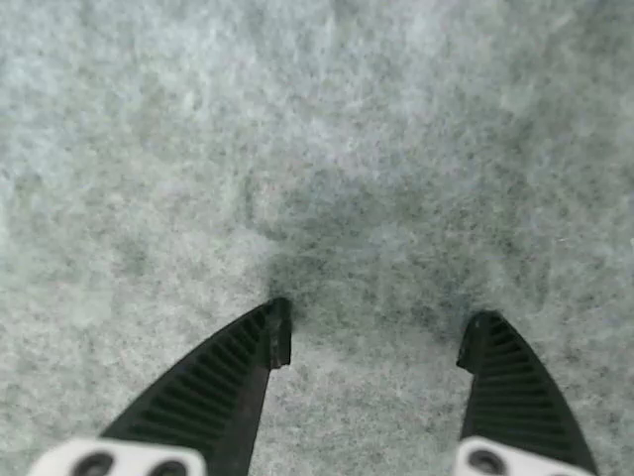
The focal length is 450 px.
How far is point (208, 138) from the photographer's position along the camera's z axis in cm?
10.5

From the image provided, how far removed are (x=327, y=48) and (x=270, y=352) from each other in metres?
0.072

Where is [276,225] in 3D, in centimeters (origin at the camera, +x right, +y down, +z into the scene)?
(-1.2, -0.3, 11.2)

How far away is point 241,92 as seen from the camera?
0.336 feet

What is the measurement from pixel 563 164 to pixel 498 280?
0.107ft

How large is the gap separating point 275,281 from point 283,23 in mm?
61

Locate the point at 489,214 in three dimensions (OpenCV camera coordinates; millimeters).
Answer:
(41, -6, 112)

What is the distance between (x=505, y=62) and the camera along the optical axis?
10.2 centimetres

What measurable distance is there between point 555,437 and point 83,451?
0.080 m

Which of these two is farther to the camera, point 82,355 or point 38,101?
point 82,355

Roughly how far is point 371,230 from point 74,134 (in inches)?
2.91

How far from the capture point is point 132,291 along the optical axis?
11.7 centimetres

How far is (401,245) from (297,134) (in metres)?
0.038

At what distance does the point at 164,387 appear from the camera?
8.8 centimetres

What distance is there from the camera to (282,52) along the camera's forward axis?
0.328 feet

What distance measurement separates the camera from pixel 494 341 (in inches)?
4.31

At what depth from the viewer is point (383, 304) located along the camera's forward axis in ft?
0.390

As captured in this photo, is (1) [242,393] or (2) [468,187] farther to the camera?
(2) [468,187]

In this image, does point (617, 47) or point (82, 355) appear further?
point (82, 355)

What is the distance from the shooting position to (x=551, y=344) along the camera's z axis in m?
0.124

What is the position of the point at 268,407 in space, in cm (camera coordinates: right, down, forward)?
(-1.6, 4.8, 12.8)
